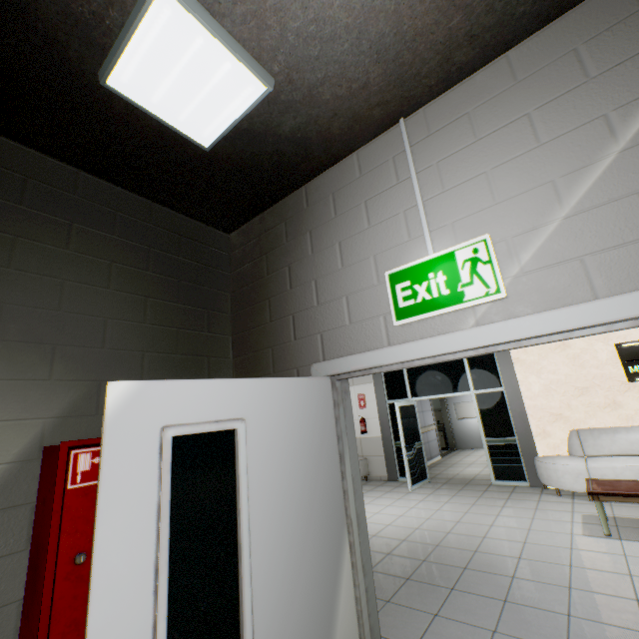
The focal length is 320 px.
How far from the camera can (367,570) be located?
1614mm

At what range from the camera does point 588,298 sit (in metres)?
1.11

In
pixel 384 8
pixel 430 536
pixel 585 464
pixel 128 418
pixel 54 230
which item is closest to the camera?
pixel 128 418

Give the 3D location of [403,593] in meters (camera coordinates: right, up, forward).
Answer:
(0.89, -2.90, 3.38)

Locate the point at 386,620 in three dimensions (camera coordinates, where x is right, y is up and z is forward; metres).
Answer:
(0.63, -2.81, 2.98)

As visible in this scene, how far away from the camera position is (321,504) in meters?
1.43

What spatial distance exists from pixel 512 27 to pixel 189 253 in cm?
207

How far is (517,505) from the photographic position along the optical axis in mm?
5637

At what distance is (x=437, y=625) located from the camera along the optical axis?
284cm

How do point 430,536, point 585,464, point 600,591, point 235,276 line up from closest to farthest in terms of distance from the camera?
point 235,276, point 600,591, point 430,536, point 585,464

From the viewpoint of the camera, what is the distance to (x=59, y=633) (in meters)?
1.08

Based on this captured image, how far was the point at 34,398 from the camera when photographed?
140 centimetres

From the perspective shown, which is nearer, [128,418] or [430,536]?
[128,418]

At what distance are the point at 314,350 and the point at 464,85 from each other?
4.96 feet

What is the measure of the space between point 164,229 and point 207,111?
0.89 metres

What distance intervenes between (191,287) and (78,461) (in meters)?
1.21

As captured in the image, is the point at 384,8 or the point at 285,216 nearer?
the point at 384,8

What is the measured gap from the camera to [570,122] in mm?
1225

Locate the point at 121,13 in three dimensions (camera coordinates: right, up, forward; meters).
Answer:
(-0.71, 1.10, 1.15)

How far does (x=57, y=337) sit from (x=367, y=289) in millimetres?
1528

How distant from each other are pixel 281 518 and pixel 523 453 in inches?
291

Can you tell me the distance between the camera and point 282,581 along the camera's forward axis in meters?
1.24

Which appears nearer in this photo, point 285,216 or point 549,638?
point 285,216
